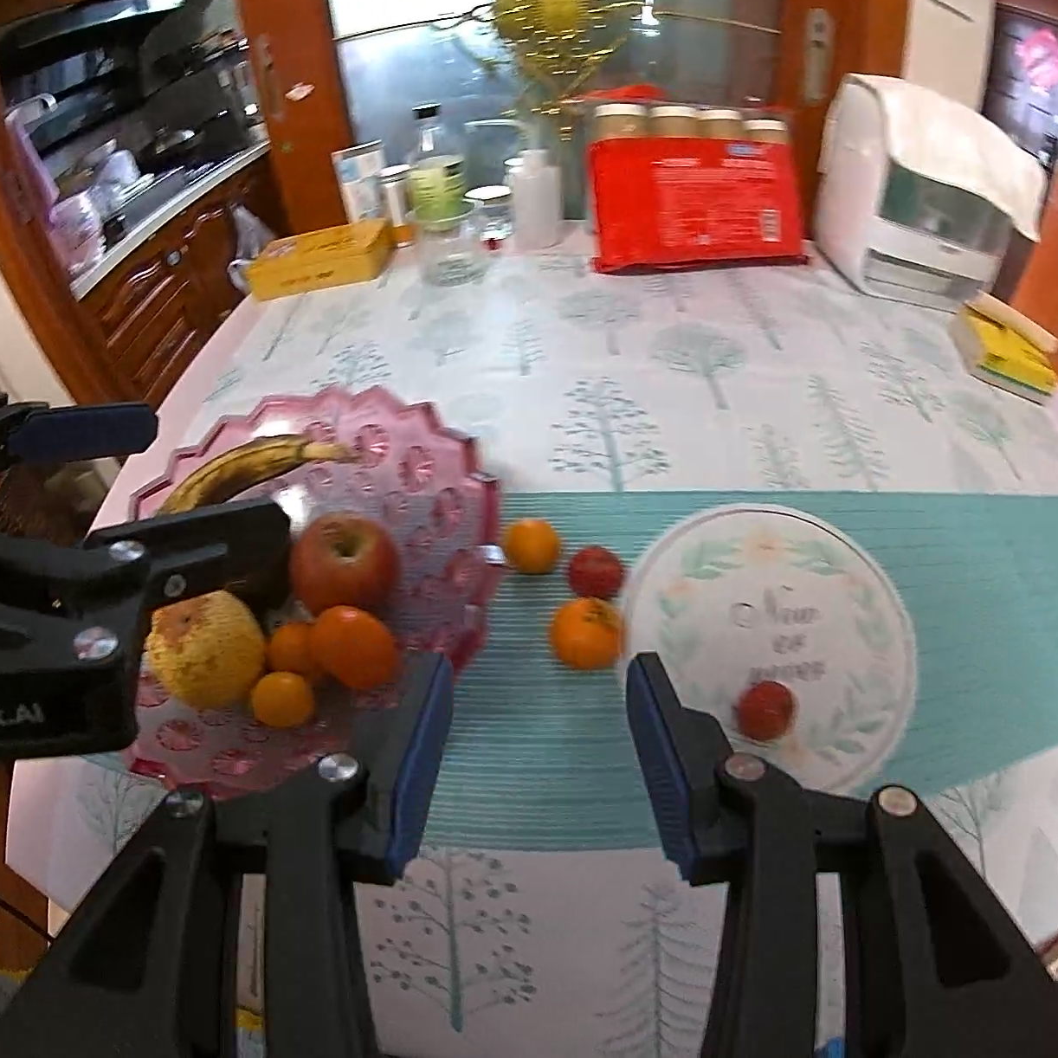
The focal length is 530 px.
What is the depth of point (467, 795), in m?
0.252
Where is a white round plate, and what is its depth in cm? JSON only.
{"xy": [867, 583], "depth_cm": 31.2}
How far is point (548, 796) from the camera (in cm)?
25.0
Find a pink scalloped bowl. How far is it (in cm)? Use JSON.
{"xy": [451, 487], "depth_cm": 30.5}
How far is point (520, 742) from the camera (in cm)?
26.9
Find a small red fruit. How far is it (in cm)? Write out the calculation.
Position in the image: (596, 571)
Edge pixels: (567, 568), (623, 576)
Size in pixels = √((623 - 567)² + (576 - 568)²) = 57 px
Physical size ≈ 3.3 cm
Distance from the camera = focal length × physical size / size in pixels = 530 × 3.3 / 57 = 30.7 cm
